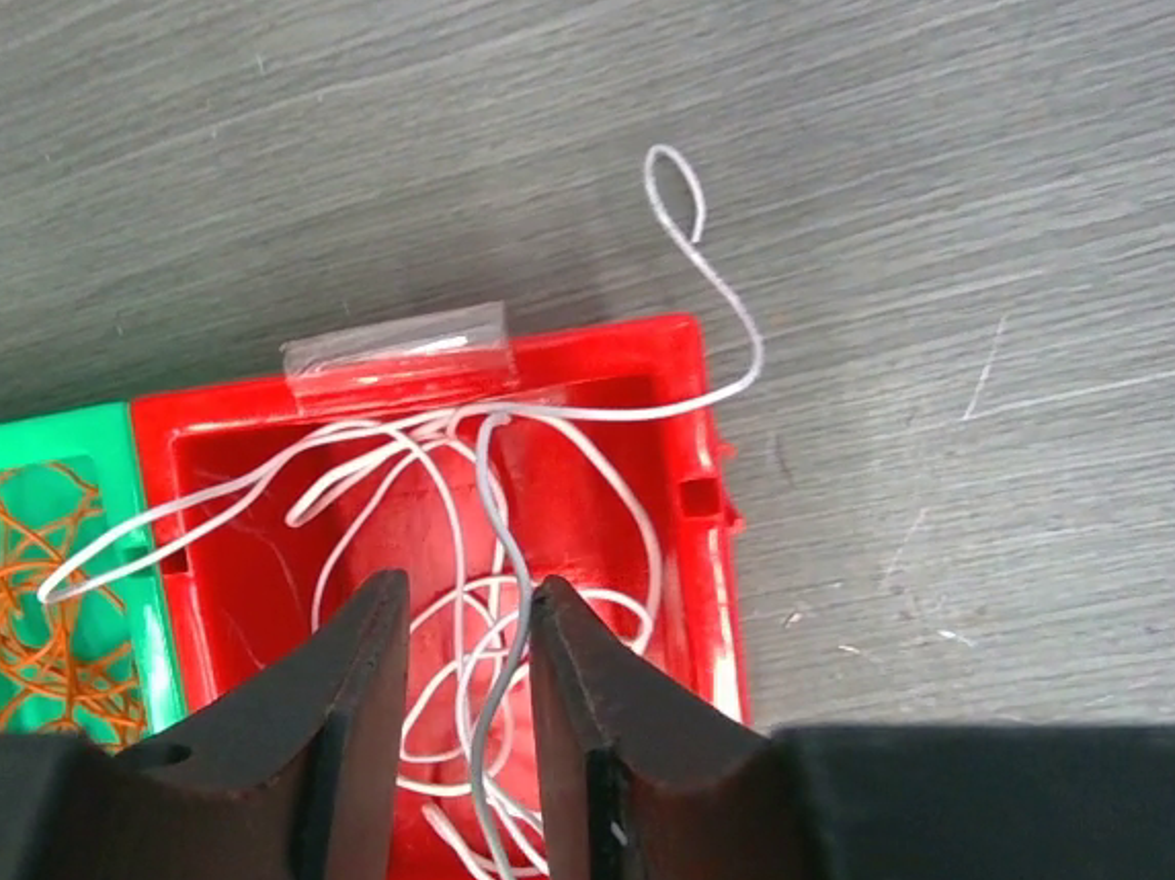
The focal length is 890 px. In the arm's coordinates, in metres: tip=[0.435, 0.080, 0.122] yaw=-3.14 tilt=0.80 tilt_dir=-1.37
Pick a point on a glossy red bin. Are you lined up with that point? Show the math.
Glossy red bin: at (628, 364)
Going straight down, the gripper lands at: (542, 517)
Gap right in the picture ≈ 0.025 m
Gap up in the picture ≈ 0.040 m
Picture right, in the arm's axes = (cos(yaw), sin(yaw)) = (cos(-3.14), sin(-3.14)) = (-1.000, -0.002)
Picture up, in the arm's axes = (-sin(yaw), cos(yaw)) = (0.002, -1.000)
Move = gap right × picture right + gap up × picture up = 0.025 × (-1.000, -0.002) + 0.040 × (0.002, -1.000) = (-0.025, -0.040) m
Target = tip + move = (0.435, 0.080) + (-0.025, -0.040) = (0.410, 0.040) m
Distance to move = √((-0.025)² + (-0.040)²) = 0.047 m
Lined up (within 0.02 m)? 0.047 ≥ 0.02, so no
